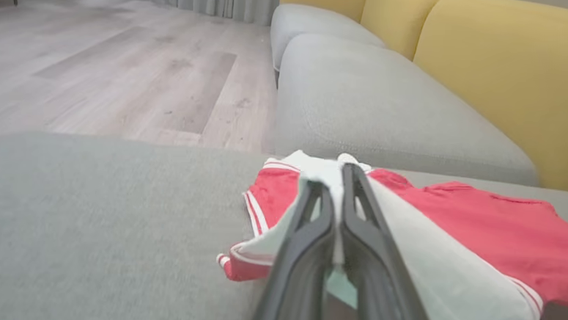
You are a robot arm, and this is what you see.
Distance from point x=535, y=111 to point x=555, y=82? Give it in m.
~0.085m.
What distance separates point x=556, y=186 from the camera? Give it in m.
~0.735m.
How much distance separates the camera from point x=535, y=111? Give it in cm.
~82.0cm.
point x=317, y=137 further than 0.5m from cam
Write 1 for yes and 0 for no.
1
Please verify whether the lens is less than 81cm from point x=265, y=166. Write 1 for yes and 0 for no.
1
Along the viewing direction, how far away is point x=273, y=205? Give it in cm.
~37.4cm.
